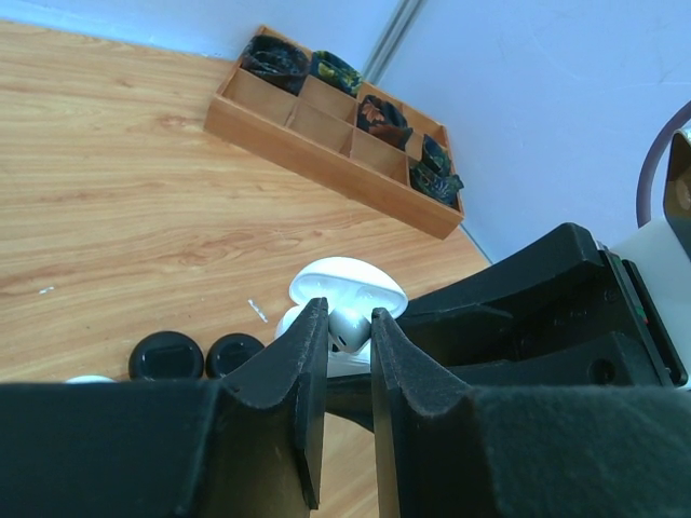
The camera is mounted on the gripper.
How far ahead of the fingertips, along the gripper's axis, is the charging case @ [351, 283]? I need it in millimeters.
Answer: 15
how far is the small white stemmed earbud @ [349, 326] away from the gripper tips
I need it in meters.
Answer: 0.008
